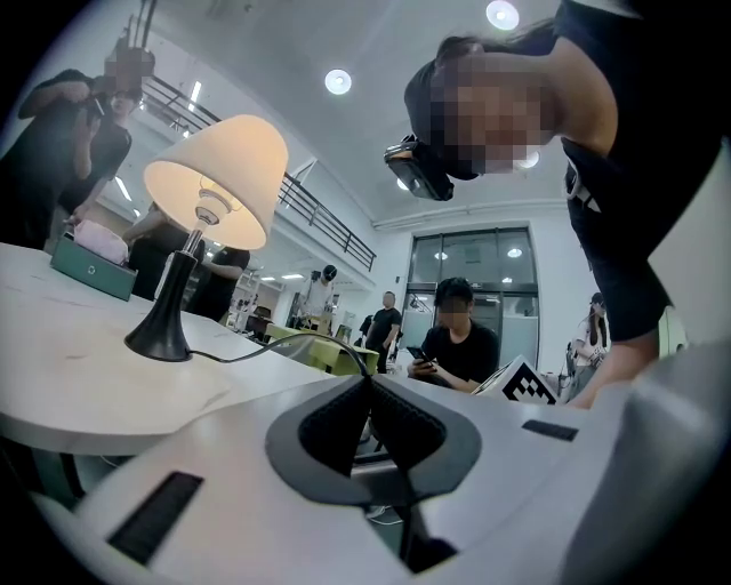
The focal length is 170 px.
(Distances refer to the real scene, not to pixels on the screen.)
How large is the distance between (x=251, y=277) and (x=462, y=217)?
5.436m

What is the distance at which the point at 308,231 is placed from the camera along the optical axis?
11.119ft

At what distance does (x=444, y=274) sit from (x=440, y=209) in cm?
191.0

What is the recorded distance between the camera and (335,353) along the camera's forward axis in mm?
1205

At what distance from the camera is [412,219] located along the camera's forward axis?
16.490ft

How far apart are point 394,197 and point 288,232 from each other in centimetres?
379.1

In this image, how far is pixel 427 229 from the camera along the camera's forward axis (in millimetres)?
4941

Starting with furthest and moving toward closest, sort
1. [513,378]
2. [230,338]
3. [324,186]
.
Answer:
[324,186]
[230,338]
[513,378]

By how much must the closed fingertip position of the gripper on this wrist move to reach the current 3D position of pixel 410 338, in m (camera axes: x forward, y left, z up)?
(4.360, -1.162, -1.180)

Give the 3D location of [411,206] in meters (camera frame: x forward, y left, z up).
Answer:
(5.244, -1.473, 2.837)

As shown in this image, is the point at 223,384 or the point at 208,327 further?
the point at 208,327

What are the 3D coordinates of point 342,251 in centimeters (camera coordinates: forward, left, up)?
(420.5, 61.1, 101.2)

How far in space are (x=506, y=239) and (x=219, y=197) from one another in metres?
5.658

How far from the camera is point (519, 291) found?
3361 millimetres

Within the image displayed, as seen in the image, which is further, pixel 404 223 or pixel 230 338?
pixel 404 223

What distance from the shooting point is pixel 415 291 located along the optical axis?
4884 mm

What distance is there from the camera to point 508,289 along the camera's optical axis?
351.0 cm

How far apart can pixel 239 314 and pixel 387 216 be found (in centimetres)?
516.3

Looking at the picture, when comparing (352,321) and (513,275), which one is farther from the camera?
(352,321)

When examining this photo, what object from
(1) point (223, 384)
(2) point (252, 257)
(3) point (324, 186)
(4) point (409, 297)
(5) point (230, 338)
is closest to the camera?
(1) point (223, 384)

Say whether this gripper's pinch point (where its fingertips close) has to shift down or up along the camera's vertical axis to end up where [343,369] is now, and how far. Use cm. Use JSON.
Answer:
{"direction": "down", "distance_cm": 75.6}

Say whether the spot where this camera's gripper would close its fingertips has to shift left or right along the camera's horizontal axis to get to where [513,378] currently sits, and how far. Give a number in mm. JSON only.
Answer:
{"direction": "right", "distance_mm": 111}

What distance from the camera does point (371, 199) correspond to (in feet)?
17.581

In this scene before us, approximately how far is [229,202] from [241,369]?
24.9 cm

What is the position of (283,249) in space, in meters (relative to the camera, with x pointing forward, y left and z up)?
(3.834, 1.971, 1.025)

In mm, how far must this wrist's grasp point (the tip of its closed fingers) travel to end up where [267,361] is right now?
304

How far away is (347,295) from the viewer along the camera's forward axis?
5888 mm
